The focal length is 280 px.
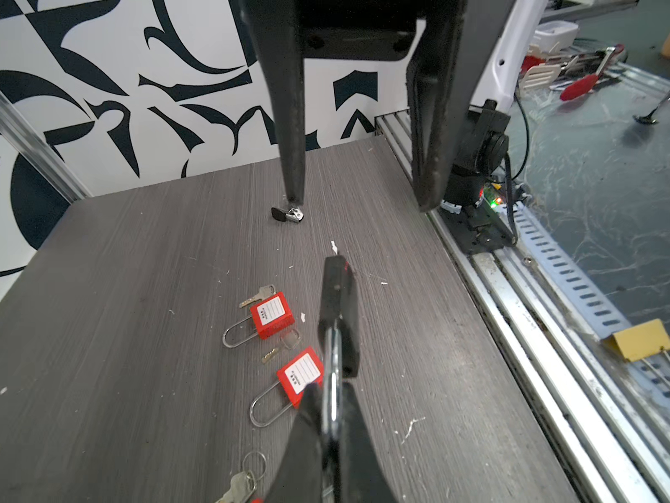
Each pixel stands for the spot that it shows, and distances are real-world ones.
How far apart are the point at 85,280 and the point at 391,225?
1.672 ft

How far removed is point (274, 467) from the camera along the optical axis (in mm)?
271

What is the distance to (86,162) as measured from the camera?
2.019ft

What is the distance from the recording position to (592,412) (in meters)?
0.270

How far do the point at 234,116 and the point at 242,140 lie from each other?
0.171ft

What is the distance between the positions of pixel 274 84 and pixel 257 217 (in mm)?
431

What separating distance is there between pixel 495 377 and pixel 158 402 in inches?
14.46

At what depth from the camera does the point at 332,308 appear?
9.5 centimetres

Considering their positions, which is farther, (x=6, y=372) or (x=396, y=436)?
(x=6, y=372)

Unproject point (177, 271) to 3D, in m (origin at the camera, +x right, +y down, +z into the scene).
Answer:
(-0.251, 0.029, 0.441)

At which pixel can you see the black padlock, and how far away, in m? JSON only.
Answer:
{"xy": [340, 311], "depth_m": 0.093}

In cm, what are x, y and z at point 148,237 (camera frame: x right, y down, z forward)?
(-34.2, -2.6, 50.3)

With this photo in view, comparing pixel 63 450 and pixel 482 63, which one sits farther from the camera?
pixel 63 450

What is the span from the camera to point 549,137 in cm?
52.1

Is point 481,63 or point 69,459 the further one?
point 69,459

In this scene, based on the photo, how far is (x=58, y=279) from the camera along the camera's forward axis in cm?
46.3

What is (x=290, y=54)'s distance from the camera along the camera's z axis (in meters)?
0.081

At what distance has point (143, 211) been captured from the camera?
55.4 cm
